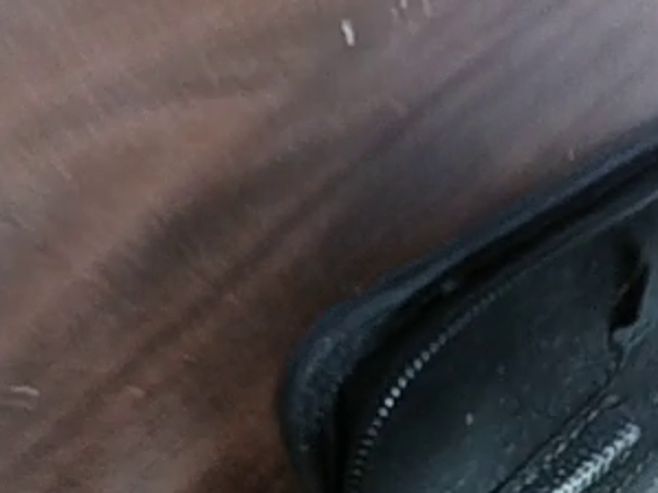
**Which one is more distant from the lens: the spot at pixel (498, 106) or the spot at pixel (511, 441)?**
the spot at pixel (498, 106)

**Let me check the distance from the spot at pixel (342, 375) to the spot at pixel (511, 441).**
0.048 m

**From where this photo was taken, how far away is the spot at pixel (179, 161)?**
0.165 m

